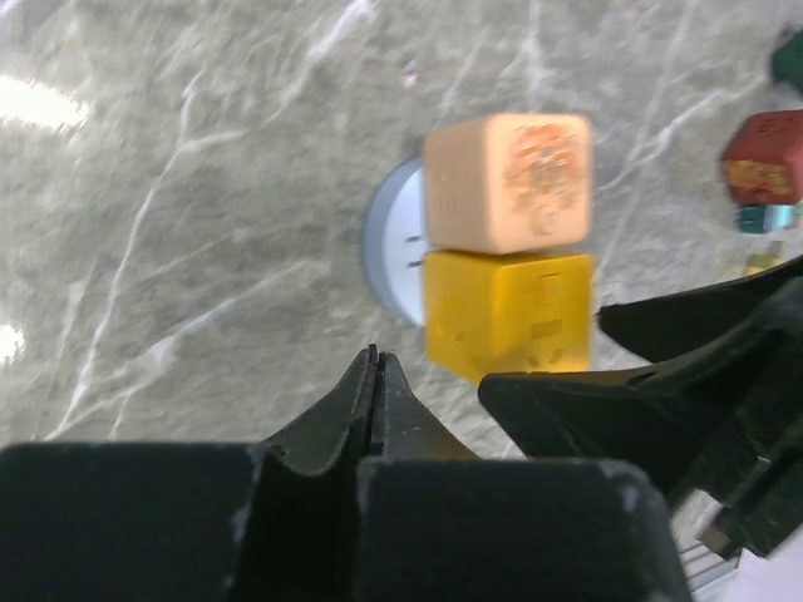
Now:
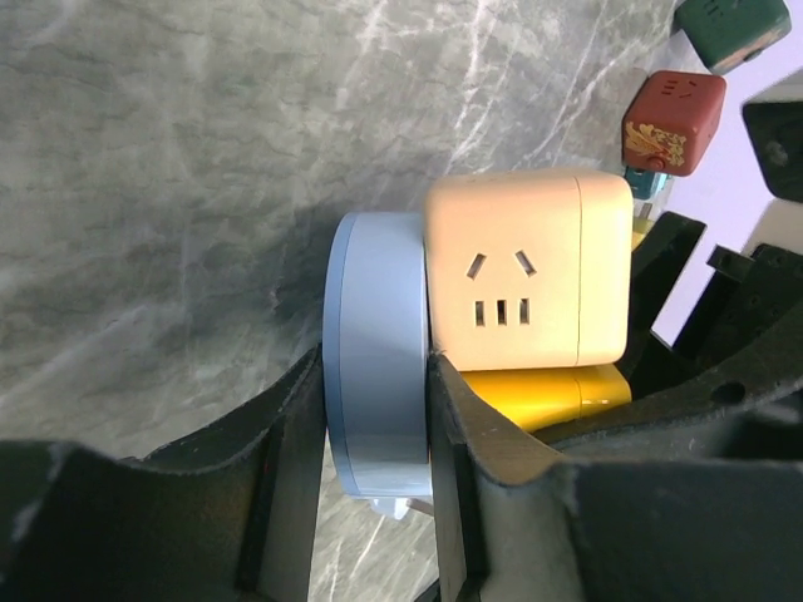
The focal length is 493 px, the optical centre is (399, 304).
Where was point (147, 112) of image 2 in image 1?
[313, 152]
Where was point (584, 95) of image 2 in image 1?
[659, 139]
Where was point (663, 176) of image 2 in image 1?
[780, 208]
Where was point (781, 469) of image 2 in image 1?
on the gripper
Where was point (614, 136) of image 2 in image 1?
[710, 174]
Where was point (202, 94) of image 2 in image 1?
[342, 143]
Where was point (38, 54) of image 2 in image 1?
[268, 126]
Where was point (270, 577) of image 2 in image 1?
on the gripper
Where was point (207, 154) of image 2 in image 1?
[344, 176]
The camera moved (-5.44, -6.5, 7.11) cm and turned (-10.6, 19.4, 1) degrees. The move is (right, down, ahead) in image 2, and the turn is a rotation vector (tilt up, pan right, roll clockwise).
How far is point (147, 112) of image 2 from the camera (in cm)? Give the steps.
Match in image 1: (313, 152)
Lens distortion: small
With the camera's turn undone = (313, 152) rotated by (10.6, -19.4, -1) degrees = (100, 18)
Parallax in y = 18 − 112 = -94 px
Pixels from centre = 18 − 304 = -286 px
Depth = (focal length × move down − pixels from centre × move ahead) / parallax = (493 × (-6.5) − (-286) × 7.11) / (-94) = (-3204.5 − (-2033.46)) / (-94) = -1171.04 / (-94) = 12.5 cm
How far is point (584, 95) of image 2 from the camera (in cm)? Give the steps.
Match in image 1: (659, 139)
Lens distortion: small
With the camera's turn undone = (659, 139) rotated by (10.6, -19.4, -1) degrees = (480, 52)
Parallax in x = 480 − 584 = -104 px
Pixels from centre = 480 − 399 = 81 px
Depth = (focal length × move right − pixels from centre × move ahead) / parallax = (493 × (-5.44) − 81 × 7.11) / (-104) = (-2681.92 − 575.91) / (-104) = -3257.83 / (-104) = 31.3 cm
